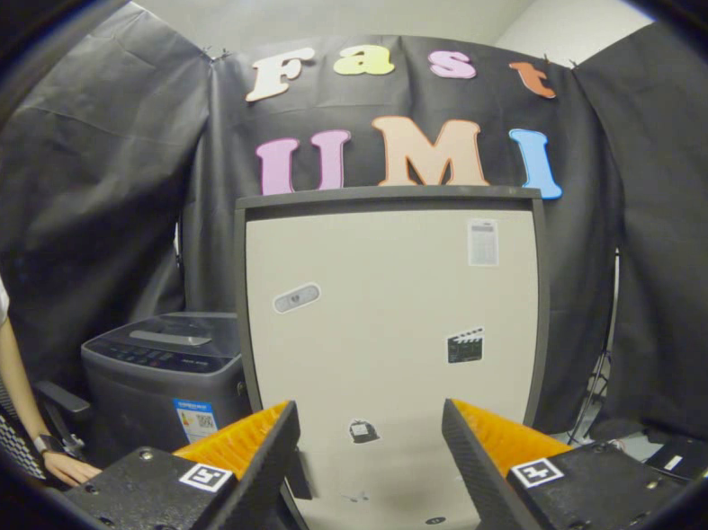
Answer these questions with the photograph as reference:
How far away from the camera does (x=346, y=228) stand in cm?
31.5

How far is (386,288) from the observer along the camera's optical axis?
317mm

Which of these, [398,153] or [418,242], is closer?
[418,242]

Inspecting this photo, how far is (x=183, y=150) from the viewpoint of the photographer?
2.576 ft

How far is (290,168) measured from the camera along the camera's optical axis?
2.751 feet

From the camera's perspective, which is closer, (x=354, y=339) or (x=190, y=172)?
(x=354, y=339)

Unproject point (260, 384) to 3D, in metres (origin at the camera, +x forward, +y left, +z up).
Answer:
(0.334, 0.123, -0.172)

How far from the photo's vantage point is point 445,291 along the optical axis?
313mm

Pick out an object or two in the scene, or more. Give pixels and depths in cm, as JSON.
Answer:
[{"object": "grey washer", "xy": [163, 382], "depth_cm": 33.3}, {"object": "beige upright machine", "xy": [393, 354], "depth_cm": 32.0}]

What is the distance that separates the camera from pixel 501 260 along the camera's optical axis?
307 mm

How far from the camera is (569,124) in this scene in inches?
29.47

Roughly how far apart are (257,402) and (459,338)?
27.5 centimetres

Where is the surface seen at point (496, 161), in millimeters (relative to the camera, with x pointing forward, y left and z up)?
(763, -417, 368)

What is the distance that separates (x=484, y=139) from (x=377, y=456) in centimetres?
94.3

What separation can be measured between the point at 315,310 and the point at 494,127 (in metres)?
0.865

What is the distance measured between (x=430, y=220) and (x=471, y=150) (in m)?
0.621

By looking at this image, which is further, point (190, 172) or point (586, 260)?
point (190, 172)

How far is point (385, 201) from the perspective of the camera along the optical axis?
0.996 feet
